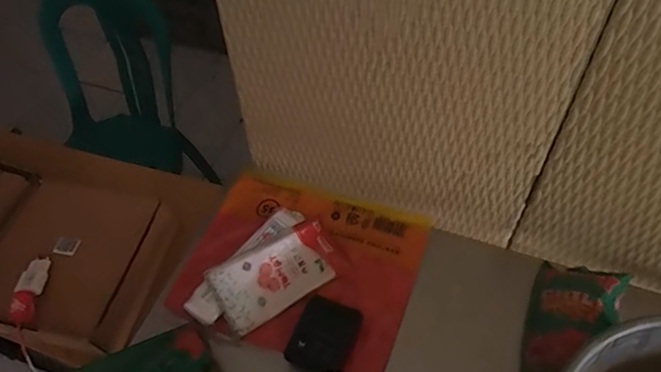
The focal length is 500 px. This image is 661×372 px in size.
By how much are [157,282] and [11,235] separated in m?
0.292

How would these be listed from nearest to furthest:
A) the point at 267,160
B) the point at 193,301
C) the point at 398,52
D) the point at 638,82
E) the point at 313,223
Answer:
the point at 638,82 < the point at 398,52 < the point at 193,301 < the point at 313,223 < the point at 267,160

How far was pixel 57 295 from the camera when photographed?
83.7 cm

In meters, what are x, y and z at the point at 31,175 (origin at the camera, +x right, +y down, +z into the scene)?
(-0.574, -0.019, 0.965)

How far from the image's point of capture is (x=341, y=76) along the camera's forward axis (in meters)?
0.738

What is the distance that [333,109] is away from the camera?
0.798m

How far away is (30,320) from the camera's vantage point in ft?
2.588

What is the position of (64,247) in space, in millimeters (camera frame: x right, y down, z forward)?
(-458, 106, 866)

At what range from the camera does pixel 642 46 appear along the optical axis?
1.820 feet

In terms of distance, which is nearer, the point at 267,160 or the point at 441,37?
the point at 441,37

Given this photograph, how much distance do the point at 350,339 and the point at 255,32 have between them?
0.468 m

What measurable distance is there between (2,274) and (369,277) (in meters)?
0.652

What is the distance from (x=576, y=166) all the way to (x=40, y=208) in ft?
3.014

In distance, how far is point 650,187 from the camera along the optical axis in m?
0.680

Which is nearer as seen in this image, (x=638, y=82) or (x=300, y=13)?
(x=638, y=82)

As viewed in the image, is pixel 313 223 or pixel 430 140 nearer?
pixel 430 140

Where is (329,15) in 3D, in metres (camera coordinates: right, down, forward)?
(-0.002, -0.228, 0.673)

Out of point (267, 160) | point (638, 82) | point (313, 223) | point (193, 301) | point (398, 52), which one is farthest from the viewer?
point (267, 160)

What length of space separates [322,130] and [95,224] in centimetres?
43.9

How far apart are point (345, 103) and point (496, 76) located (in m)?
0.229

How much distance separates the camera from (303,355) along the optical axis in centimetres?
71.4

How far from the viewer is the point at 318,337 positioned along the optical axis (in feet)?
2.350

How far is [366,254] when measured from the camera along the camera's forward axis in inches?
32.71
